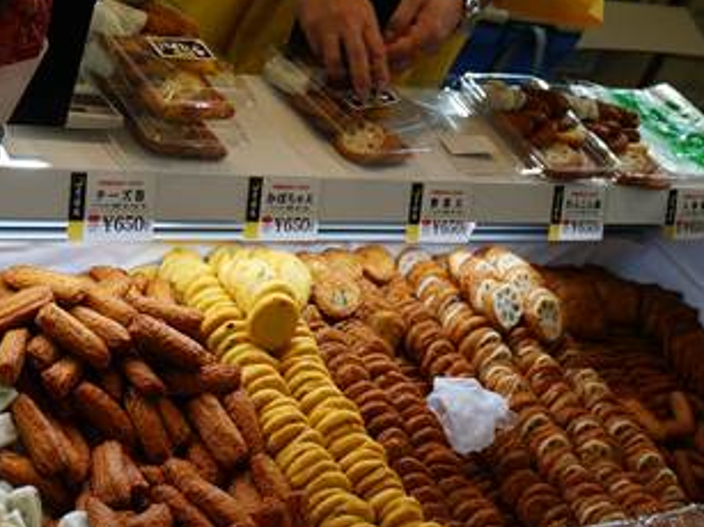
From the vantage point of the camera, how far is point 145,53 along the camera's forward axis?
8.65 ft

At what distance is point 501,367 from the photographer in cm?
325

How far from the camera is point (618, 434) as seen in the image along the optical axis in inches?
129

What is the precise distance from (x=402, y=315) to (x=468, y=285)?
9.7 inches

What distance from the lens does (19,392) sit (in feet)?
8.49

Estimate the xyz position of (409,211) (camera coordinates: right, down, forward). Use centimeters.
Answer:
(12, -11, 280)

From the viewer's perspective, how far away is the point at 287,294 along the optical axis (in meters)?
2.92

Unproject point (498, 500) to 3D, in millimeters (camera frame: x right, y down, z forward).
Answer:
(343, 558, 3031)

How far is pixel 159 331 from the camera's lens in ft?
8.75

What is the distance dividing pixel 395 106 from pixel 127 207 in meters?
0.90

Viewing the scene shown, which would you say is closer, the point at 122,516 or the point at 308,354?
the point at 122,516

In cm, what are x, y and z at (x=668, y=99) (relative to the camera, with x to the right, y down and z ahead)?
(94, -49, 392)

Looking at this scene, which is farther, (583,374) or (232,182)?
(583,374)

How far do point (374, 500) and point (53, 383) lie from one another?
0.72 m

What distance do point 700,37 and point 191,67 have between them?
516cm

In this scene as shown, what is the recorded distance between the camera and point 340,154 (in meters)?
2.78

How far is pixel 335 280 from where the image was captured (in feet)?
10.6

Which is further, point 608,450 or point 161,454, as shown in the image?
point 608,450

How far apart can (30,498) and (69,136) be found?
2.32 feet

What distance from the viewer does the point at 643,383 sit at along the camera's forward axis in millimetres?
3550

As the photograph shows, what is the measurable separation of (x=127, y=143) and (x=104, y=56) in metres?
0.25
